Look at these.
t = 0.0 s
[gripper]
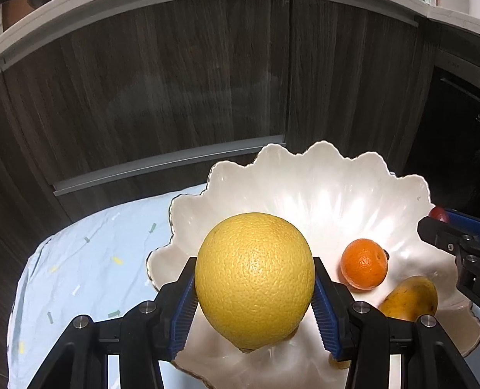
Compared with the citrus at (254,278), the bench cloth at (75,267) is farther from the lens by 0.144 metres.
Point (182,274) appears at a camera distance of 0.099 metres.
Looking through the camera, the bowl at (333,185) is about 0.261 metres away.
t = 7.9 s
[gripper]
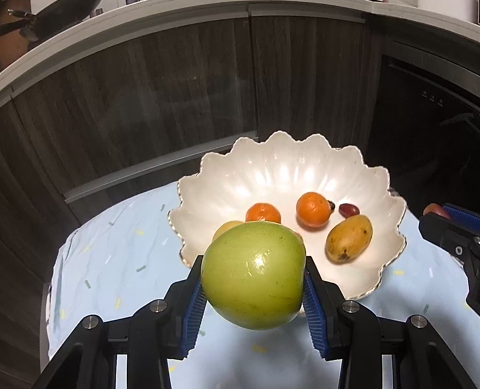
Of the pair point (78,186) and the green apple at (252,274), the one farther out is point (78,186).
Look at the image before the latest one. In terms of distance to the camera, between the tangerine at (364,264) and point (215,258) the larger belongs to the tangerine at (364,264).
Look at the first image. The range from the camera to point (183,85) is 0.401 metres.
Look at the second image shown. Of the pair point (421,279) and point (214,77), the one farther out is point (214,77).
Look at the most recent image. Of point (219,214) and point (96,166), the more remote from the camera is point (96,166).
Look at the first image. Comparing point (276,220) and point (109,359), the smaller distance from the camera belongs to point (276,220).
